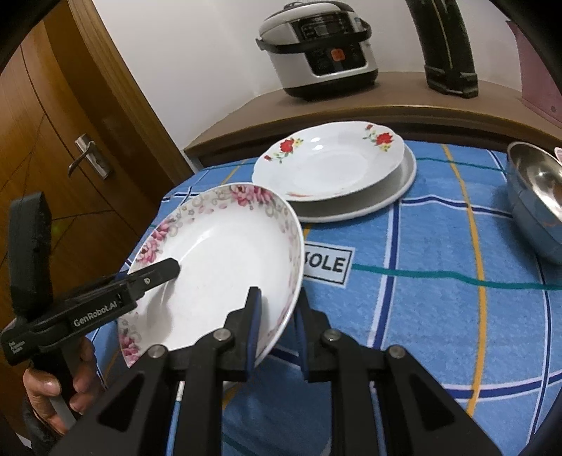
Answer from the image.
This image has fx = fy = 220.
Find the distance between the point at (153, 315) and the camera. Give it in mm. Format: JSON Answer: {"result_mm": 158}
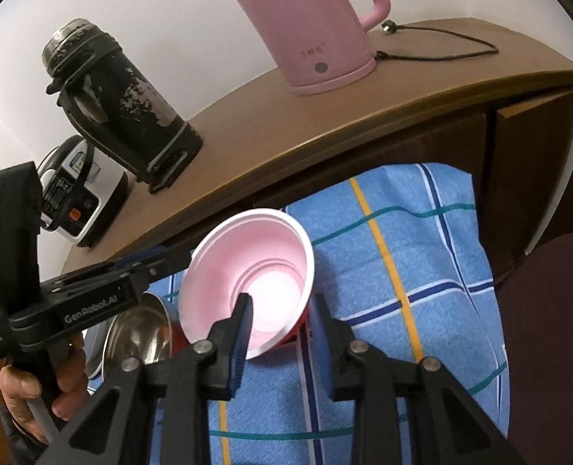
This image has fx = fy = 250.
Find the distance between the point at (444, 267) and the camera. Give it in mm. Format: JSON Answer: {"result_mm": 157}
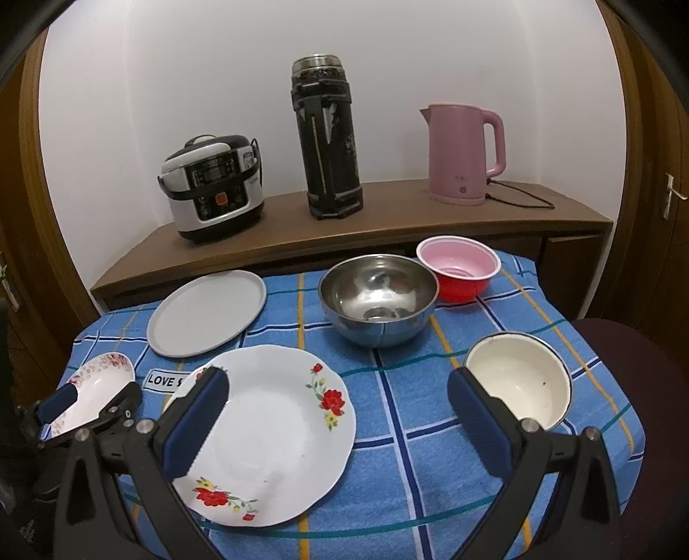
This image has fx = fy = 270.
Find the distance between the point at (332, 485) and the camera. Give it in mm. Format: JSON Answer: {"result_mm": 140}
